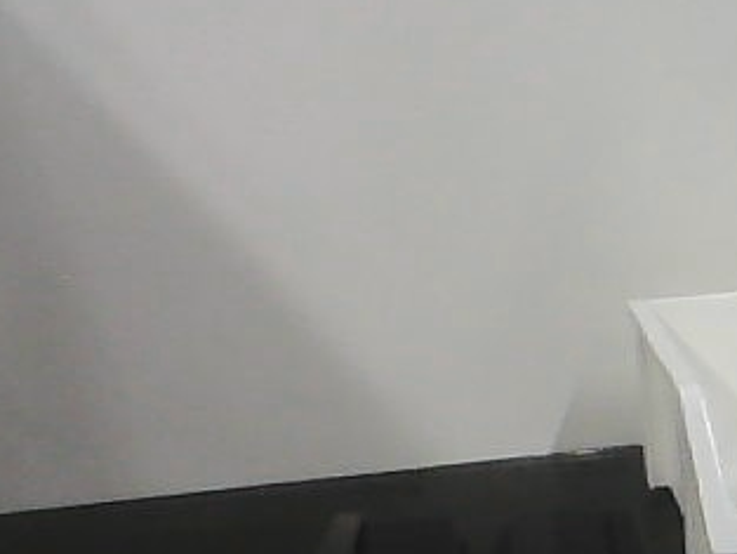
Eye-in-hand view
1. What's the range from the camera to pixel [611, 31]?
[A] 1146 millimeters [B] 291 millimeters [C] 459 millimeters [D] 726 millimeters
[D] 726 millimeters
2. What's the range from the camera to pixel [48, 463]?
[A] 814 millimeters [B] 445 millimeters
[A] 814 millimeters
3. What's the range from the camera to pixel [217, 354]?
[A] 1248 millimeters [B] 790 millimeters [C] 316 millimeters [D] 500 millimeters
[B] 790 millimeters
